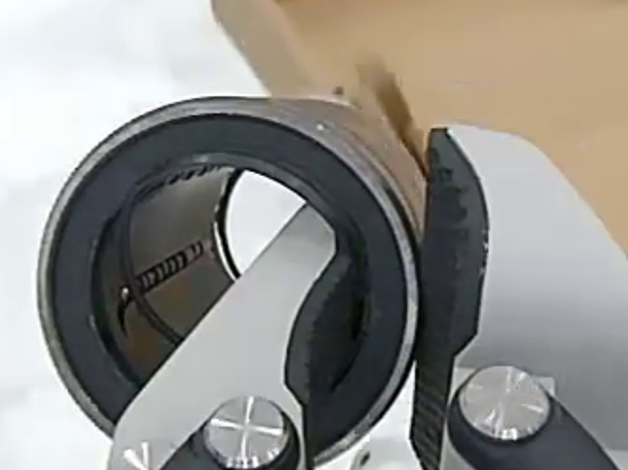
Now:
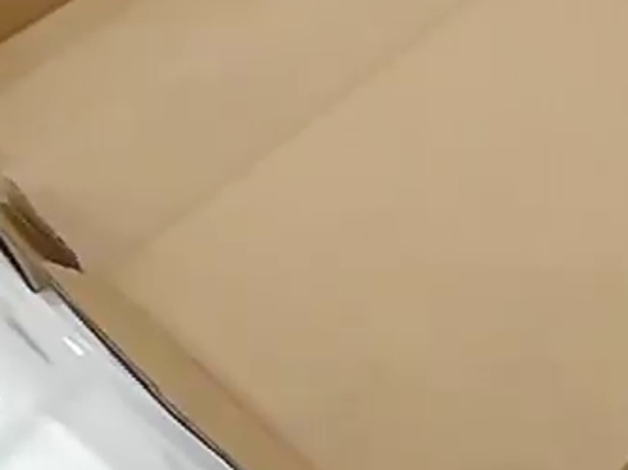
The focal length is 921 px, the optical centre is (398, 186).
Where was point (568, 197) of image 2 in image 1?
out of view
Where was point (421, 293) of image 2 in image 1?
out of view
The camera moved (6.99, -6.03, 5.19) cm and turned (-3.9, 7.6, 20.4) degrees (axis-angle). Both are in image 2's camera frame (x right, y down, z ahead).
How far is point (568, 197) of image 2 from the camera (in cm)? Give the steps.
Same point in image 1: out of view, so can't triangulate
Depth ≈ 36.0 cm
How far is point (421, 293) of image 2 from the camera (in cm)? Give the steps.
Same point in image 1: out of view, so can't triangulate
Depth ≈ 33.8 cm
